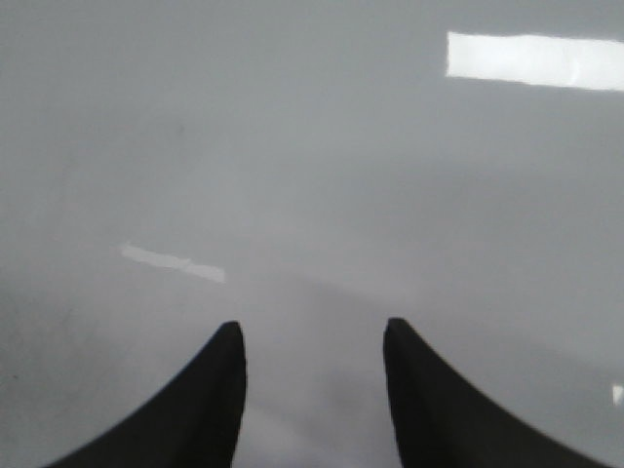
Pixel <6, 372> vs pixel <359, 225>: is the first one nearer the camera?
(A) No
(B) Yes
Answer:
(A) No
Which is farther from the spot the photo was taken from, pixel <270, 340> or pixel <68, 31>?
(A) pixel <68, 31>
(B) pixel <270, 340>
Answer:
(A) pixel <68, 31>
How far is pixel <243, 250> from me, looking through this camera?
(A) 8.3in
(B) 4.6in
(C) 1.4in
(D) 2.6in
Answer:
(A) 8.3in
Compared to pixel <164, 426>, how much farther from the lens is pixel <66, 92>?
(A) 14.6in
(B) 7.1in
Answer:
(B) 7.1in
